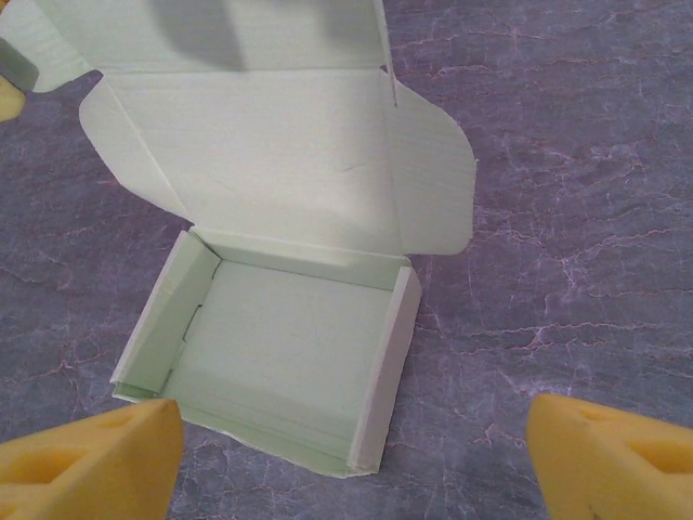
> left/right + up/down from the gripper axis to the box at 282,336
Move the gripper 1.7 in to the left and 3.4 in down.
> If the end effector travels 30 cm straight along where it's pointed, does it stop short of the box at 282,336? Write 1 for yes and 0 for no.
0
